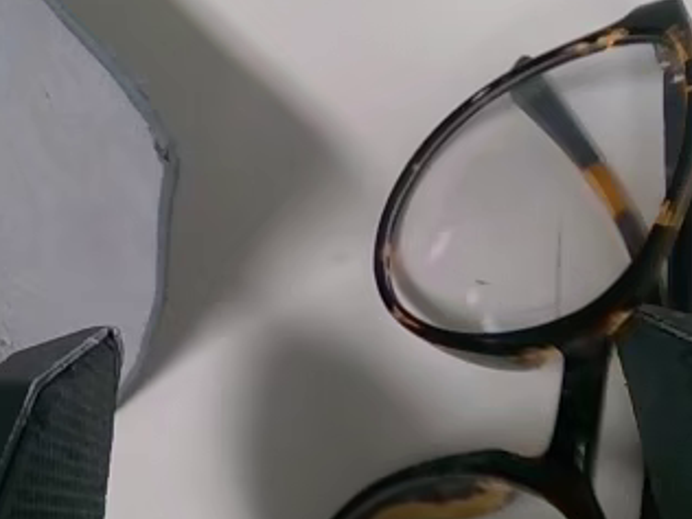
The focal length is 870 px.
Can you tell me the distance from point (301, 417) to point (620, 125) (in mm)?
70

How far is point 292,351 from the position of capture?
0.136m

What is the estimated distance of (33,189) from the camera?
156 mm

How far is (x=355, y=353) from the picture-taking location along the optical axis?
0.135 meters

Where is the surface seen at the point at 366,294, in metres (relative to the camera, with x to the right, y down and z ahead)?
(0.003, 0.006, 0.139)

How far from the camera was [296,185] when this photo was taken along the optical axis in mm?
151

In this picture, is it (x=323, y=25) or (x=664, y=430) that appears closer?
(x=664, y=430)

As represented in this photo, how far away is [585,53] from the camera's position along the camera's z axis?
15.3 centimetres

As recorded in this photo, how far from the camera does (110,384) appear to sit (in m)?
0.096

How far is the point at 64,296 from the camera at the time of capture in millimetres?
145

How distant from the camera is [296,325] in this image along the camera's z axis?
0.138m

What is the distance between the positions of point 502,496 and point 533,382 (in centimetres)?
1.7

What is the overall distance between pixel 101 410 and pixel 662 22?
0.115 m

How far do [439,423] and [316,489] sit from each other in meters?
0.020

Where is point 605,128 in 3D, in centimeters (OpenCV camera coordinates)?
(4.2, -2.1, 14.7)

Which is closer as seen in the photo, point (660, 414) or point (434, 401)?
point (660, 414)

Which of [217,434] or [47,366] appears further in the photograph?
[217,434]

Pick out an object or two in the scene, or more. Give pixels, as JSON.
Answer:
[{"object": "thin-rimmed glasses", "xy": [535, 493]}]
